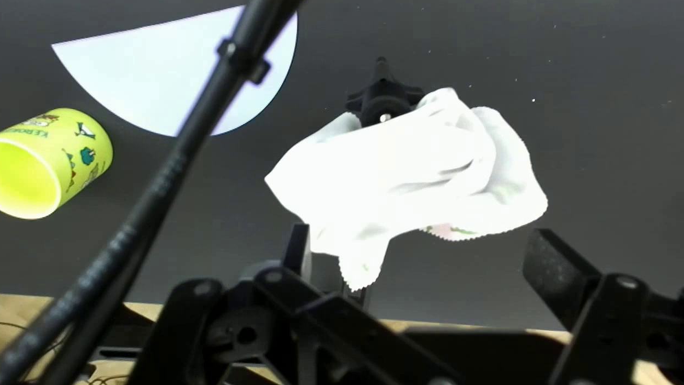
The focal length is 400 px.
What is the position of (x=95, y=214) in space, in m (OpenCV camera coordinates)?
(-0.320, 0.029, 0.523)

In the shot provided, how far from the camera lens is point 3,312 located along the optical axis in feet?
4.859

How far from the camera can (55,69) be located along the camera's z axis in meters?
0.433

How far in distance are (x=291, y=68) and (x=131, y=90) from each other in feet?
0.584

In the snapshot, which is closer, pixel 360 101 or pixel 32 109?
pixel 360 101

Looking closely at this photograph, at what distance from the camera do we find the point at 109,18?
0.405 metres

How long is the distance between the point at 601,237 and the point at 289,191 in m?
0.464

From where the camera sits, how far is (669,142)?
0.439 metres

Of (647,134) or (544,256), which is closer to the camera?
(544,256)

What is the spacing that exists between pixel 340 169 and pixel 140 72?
337 mm

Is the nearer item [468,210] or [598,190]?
[468,210]

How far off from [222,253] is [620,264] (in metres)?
0.528

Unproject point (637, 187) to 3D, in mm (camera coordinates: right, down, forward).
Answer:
(345, -6, 468)

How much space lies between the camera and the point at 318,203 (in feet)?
0.682

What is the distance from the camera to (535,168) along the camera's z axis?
46.2cm

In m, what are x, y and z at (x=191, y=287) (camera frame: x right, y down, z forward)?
(-0.040, 0.025, 0.107)

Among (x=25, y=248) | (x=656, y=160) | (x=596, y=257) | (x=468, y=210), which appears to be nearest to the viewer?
(x=468, y=210)

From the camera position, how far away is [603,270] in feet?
1.734

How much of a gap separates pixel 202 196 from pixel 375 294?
0.889 ft

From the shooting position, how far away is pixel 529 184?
0.661ft

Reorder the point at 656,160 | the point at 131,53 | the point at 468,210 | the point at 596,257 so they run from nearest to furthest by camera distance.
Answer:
the point at 468,210, the point at 131,53, the point at 656,160, the point at 596,257

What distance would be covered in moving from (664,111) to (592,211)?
0.130 meters

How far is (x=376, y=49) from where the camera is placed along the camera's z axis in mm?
407
